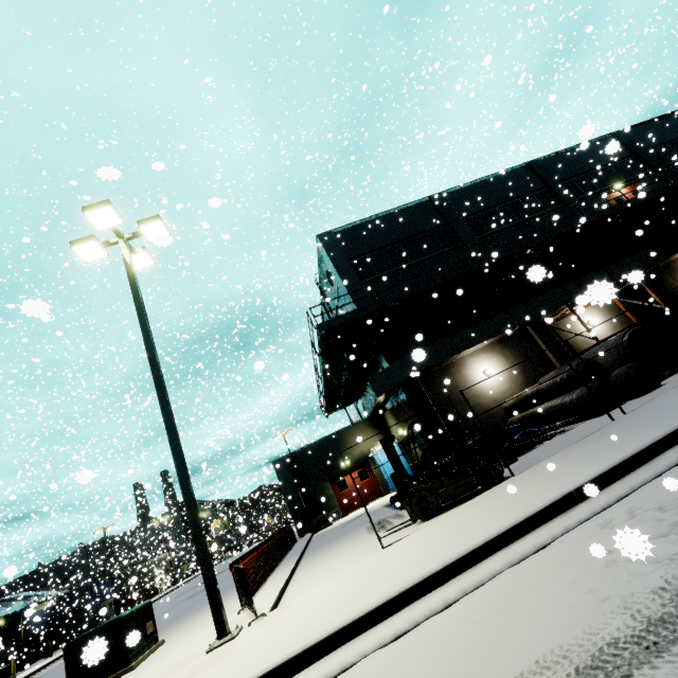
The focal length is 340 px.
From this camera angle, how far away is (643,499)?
4.01 m

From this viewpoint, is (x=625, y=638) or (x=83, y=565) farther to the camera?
(x=83, y=565)

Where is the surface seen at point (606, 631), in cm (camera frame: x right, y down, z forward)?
(186, 204, 236)

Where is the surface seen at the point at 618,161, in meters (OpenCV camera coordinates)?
(20.01, -12.72, 24.30)

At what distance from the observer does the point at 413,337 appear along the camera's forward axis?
59.9 feet

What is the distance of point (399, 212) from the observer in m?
22.0

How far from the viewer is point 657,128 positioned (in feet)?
85.0

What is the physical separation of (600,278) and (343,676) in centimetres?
2165

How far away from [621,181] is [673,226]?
4432 mm

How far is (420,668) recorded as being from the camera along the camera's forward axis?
2.97m

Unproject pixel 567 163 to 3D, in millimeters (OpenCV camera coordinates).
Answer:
(16247, -12477, 24125)

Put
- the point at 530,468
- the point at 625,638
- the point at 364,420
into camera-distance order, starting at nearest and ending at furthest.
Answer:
1. the point at 625,638
2. the point at 530,468
3. the point at 364,420

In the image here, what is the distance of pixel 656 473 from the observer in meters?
4.43

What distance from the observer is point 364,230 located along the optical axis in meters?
21.3

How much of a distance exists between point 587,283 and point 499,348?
595cm

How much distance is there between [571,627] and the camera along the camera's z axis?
257 centimetres

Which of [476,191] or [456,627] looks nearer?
[456,627]

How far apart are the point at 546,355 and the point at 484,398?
438cm

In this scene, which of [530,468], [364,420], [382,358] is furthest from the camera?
[364,420]

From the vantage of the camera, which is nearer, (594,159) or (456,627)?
(456,627)

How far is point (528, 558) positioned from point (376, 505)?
15.8 metres

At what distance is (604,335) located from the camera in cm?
1848

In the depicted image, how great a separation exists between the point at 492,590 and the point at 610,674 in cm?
180
